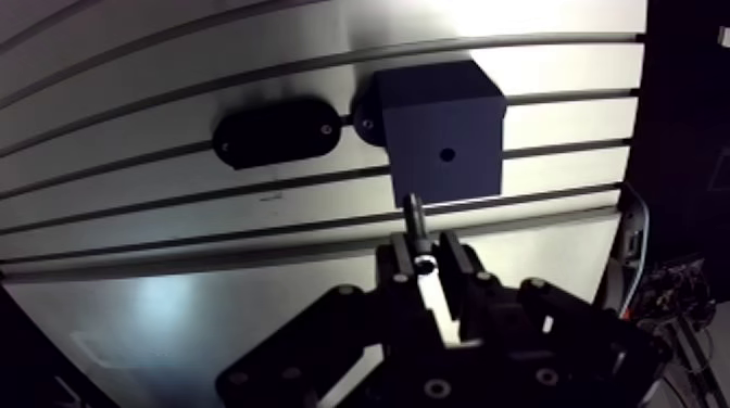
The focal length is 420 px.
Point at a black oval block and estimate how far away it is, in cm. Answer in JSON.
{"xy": [282, 132], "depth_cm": 31.0}
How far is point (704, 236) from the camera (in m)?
1.621
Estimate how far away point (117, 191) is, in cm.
36.2
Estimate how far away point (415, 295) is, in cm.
12.6
